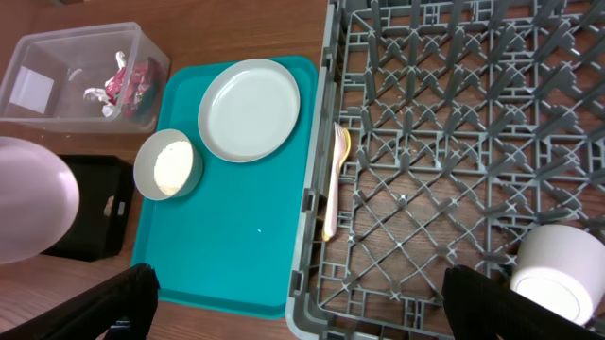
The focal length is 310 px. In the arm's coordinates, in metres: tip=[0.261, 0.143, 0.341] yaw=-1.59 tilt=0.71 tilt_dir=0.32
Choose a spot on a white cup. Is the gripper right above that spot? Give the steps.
White cup: at (560, 270)
Spot straight below the gripper: (369, 251)
Offset right in the picture ≈ 0.165 m
Offset up in the picture ≈ -0.011 m
Picture right, in the arm's axes = (cos(yaw), sin(yaw)) = (cos(-1.59), sin(-1.59)) = (-0.019, -1.000)
Picture up, in the arm's axes = (-sin(yaw), cos(yaw)) = (1.000, -0.019)
Move = offset right × picture right + offset up × picture up = 0.165 × (-0.019, -1.000) + (-0.011) × (1.000, -0.019) = (-0.014, -0.165) m
New position = tip + move = (0.261, 0.143) + (-0.014, -0.165) = (0.247, -0.022) m
Distance to move = √((-0.014)² + (-0.165)²) = 0.166 m
Lined up (within 0.02 m)? 0.166 ≥ 0.02, so no
